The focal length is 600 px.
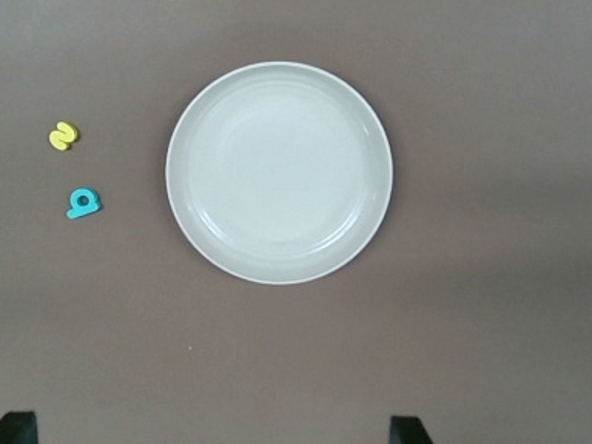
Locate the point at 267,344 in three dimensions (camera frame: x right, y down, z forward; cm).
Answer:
(-2.9, 12.0, 58.9)

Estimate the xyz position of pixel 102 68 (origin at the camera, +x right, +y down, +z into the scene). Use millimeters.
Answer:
(-174, -138, 523)

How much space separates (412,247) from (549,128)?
0.158 meters

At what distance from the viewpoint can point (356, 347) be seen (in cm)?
58.8

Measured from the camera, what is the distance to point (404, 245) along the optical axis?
56.1cm

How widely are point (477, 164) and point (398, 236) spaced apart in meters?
0.095

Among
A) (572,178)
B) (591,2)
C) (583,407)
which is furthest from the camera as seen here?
(583,407)

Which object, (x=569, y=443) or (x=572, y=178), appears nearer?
(x=572, y=178)

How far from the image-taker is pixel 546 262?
1.850ft

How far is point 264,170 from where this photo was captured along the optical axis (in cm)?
54.0

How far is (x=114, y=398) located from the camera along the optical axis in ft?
1.992

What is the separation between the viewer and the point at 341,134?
0.529m

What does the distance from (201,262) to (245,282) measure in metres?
0.047

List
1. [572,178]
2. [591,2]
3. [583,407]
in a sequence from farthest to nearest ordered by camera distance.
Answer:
[583,407] → [572,178] → [591,2]

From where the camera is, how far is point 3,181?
1.804 feet

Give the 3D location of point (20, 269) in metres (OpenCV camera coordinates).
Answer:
(-0.272, 0.046, 0.572)

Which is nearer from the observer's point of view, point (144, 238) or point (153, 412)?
point (144, 238)

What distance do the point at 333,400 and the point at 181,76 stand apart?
347 millimetres

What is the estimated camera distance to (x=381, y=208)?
21.02 inches

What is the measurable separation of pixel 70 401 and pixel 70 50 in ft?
1.164

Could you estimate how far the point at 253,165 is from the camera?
1.769 feet

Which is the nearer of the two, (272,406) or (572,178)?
(572,178)

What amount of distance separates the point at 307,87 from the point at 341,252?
15.1 cm
